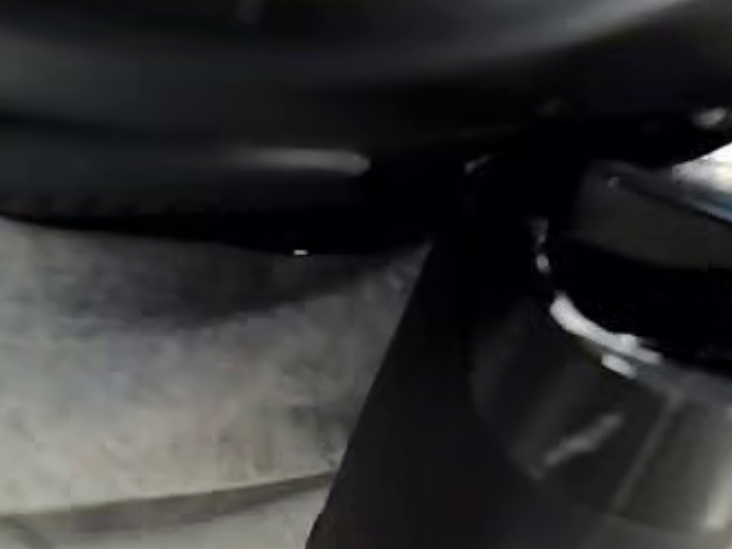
Distance (the spot at (93, 412), the spot at (724, 527)) (centimetres): 7
distance from the spot at (244, 395) to the spot at (153, 120) (centimetres): 3
the spot at (244, 395) distance from viewpoint (centimetres): 8
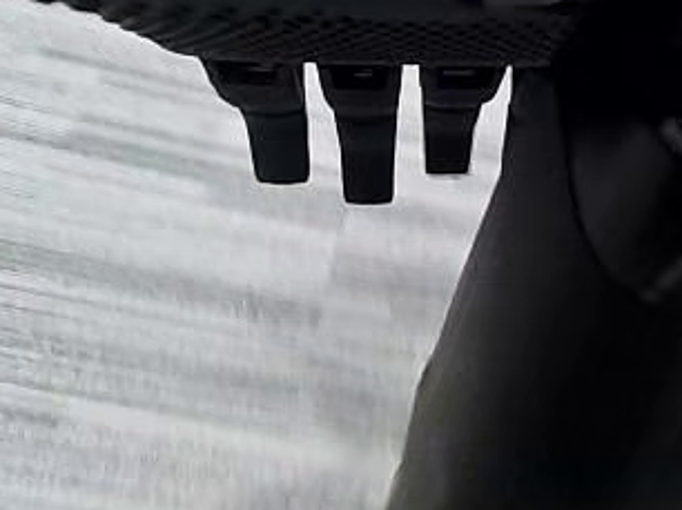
Distance (the spot at (493, 453), the spot at (170, 32)) (centimetres): 6
distance from the spot at (629, 230) to the spot at (622, 433) (centimetres): 2
the spot at (616, 426) distance from viewpoint (centimetres): 7
